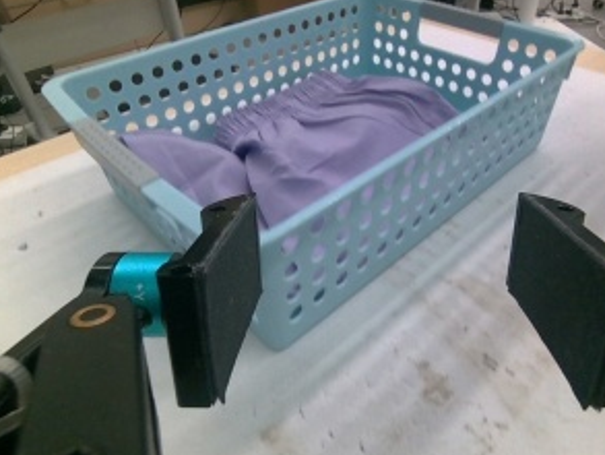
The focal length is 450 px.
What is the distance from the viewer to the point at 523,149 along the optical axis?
31.8 centimetres

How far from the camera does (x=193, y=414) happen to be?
7.88 inches

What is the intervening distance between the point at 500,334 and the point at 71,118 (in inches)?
9.71

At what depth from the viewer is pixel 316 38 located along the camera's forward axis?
39.9 cm

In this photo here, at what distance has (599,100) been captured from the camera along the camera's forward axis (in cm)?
39.9

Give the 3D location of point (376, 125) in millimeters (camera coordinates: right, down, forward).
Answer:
(55, -76, 325)

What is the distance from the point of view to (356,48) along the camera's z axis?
1.408 feet

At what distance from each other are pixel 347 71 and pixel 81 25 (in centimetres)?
151.5

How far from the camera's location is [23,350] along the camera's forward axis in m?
0.071

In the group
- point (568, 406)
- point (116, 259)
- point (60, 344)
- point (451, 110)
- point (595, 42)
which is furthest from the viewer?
point (595, 42)

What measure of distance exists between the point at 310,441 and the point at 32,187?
28.2 cm

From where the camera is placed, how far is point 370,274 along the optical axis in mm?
243

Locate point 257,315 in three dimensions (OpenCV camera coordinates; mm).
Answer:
(-20, 40, 207)

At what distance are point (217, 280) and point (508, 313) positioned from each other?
193mm

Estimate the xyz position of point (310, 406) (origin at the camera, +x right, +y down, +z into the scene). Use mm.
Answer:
(4, 79, 198)

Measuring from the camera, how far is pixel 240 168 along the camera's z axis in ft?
0.932

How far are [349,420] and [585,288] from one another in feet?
0.457

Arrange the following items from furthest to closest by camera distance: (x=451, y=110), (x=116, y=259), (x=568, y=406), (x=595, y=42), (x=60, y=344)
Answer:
(x=595, y=42), (x=451, y=110), (x=568, y=406), (x=116, y=259), (x=60, y=344)

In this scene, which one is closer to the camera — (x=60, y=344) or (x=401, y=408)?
(x=60, y=344)

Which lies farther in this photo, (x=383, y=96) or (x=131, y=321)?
(x=383, y=96)

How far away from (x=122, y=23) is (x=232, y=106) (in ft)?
5.142

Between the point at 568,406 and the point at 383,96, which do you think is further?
the point at 383,96

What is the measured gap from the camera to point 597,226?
27.3cm
